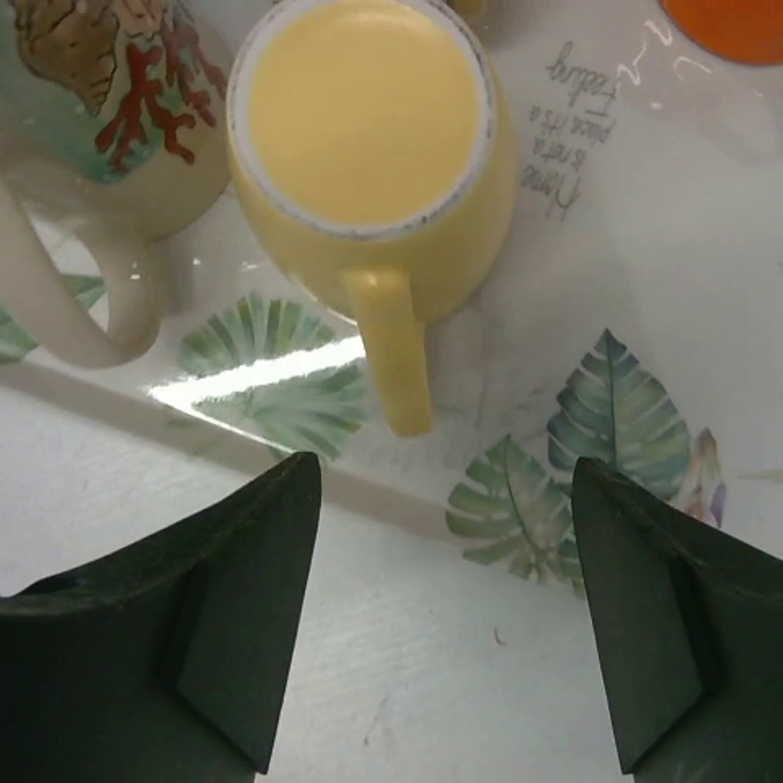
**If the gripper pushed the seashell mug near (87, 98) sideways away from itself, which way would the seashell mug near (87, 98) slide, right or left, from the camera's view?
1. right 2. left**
2

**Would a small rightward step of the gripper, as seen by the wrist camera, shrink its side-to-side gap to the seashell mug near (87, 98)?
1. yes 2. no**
2

